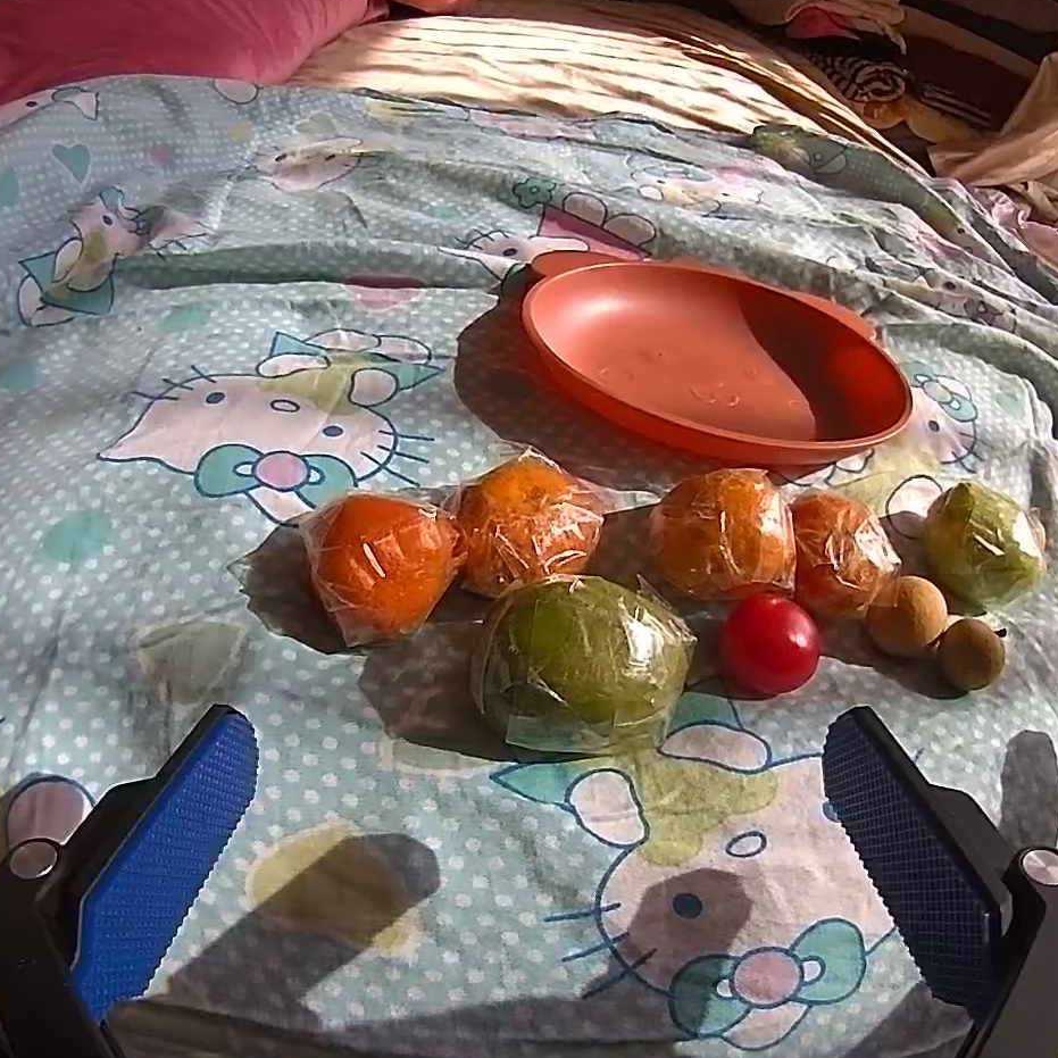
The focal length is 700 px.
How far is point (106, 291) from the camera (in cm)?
26.5
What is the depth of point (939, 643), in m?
0.197
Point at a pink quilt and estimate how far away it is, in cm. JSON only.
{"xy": [106, 41], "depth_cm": 35.0}
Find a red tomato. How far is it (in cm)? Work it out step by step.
Pixel: (771, 643)
Edges: (770, 593), (770, 698)
Size in pixels = 698 − 593 = 105 px
True size ≈ 3.0 cm
Distance = focal length × true size / size in pixels = 700 × 3.0 / 105 = 20.0 cm
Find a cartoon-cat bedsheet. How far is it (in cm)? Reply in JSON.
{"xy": [106, 530], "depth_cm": 18.5}
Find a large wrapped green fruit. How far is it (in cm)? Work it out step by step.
Pixel: (583, 666)
Edges: (478, 640), (680, 697)
Size in pixels = √((680 − 478)² + (697 − 640)²) = 210 px
True size ≈ 5.1 cm
Distance = focal length × true size / size in pixels = 700 × 5.1 / 210 = 17.0 cm
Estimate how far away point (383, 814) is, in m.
0.152
